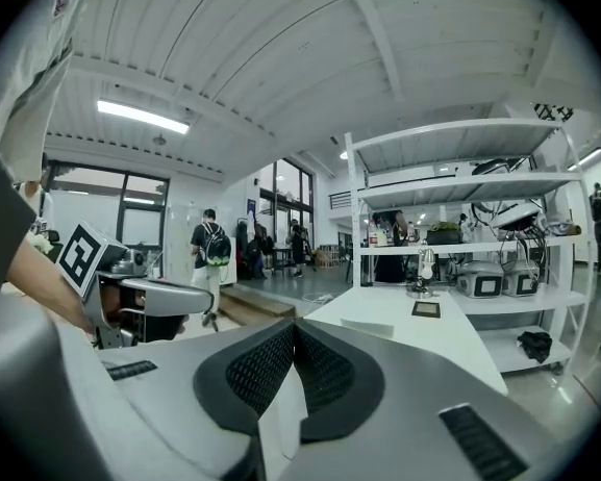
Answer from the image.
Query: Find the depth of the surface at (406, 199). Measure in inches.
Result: About 47.2 in from the camera.
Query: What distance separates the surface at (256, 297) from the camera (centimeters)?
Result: Its depth is about 253.0 cm.
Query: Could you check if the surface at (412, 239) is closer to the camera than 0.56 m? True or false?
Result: False.
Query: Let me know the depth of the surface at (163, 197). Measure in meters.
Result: Close to 2.649 m.
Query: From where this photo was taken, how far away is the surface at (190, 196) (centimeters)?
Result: Looks like 293.3 cm.
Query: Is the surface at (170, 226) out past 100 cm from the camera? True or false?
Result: True.
